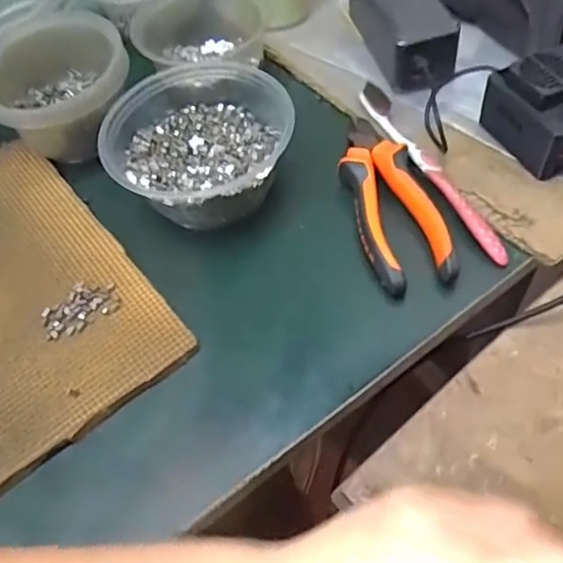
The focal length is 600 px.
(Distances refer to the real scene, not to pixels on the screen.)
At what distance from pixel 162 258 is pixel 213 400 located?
0.393 ft

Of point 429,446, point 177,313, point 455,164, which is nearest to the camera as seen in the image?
point 429,446

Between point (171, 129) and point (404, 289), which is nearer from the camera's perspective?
point (404, 289)

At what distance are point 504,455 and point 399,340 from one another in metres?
0.092

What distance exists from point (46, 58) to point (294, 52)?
21.5 cm

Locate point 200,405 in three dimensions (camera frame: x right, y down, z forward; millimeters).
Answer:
(-50, 76, 367)

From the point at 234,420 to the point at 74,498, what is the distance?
10.3 cm

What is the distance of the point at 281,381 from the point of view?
0.370 meters

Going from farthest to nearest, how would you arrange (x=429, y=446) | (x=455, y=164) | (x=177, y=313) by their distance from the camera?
(x=455, y=164)
(x=177, y=313)
(x=429, y=446)

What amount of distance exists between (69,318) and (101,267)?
4.3 centimetres

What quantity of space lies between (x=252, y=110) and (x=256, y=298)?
154 mm

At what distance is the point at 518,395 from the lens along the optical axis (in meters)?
0.372

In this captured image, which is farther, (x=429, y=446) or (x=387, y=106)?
(x=387, y=106)

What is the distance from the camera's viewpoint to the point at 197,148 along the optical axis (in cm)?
45.9

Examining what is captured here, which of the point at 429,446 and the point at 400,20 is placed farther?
the point at 400,20

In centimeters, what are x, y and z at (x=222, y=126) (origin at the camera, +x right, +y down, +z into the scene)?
(-4.6, -12.0, 46.4)

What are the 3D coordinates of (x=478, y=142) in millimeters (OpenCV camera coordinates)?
(150, -106, 456)

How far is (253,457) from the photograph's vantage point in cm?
34.4

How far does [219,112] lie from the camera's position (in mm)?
468

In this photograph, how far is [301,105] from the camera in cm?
50.8

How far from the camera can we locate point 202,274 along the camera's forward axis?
0.426m

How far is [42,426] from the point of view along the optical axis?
1.185 feet

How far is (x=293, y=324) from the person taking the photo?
39.6cm
